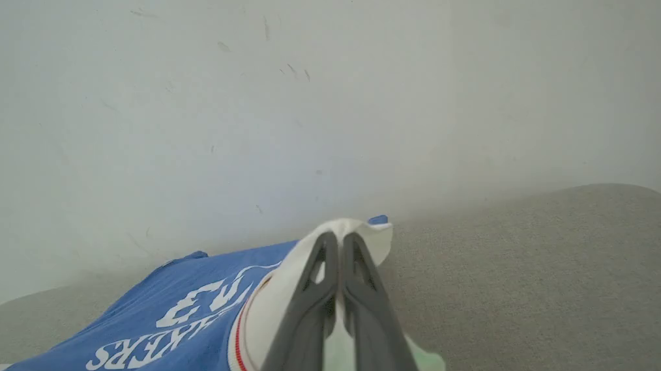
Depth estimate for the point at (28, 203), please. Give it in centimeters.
57.7 centimeters
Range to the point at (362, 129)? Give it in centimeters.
48.6 centimeters
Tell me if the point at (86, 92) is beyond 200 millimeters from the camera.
yep
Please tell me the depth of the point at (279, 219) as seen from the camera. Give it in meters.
0.580 meters
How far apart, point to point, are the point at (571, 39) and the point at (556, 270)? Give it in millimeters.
309 millimeters
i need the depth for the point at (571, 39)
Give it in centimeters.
40.9 centimeters
